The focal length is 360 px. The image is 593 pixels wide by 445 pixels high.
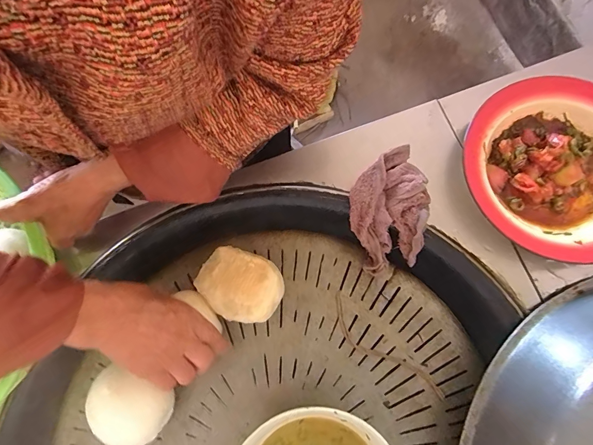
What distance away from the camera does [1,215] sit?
13.50 inches

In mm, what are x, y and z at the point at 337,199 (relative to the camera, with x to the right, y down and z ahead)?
(53, -29, 453)

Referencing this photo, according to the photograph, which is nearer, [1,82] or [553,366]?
[1,82]

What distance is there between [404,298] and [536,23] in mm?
1191

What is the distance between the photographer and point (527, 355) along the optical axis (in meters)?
0.378

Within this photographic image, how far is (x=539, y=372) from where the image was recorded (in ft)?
1.178

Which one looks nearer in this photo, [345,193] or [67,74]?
[67,74]

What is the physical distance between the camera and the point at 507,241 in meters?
0.433

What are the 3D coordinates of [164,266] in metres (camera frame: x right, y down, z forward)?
(-0.167, 0.055, 0.459)

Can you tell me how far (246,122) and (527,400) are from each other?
1.263 feet

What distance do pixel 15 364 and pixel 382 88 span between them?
4.131ft

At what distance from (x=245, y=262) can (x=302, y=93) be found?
7.80 inches

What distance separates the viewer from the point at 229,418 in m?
0.418

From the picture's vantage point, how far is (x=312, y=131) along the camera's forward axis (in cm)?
127.1

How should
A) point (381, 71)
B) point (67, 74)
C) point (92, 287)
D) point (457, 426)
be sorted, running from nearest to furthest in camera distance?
point (67, 74) → point (92, 287) → point (457, 426) → point (381, 71)

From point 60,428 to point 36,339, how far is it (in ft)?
0.742

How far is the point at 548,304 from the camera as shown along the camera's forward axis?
0.408m

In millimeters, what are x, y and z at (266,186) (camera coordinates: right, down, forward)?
(-38, -47, 465)

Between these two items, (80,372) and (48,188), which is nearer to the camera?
(48,188)

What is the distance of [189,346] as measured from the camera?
1.166 feet

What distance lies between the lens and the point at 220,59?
0.914 ft

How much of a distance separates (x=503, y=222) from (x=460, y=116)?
0.152 m

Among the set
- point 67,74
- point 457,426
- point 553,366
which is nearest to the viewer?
point 67,74
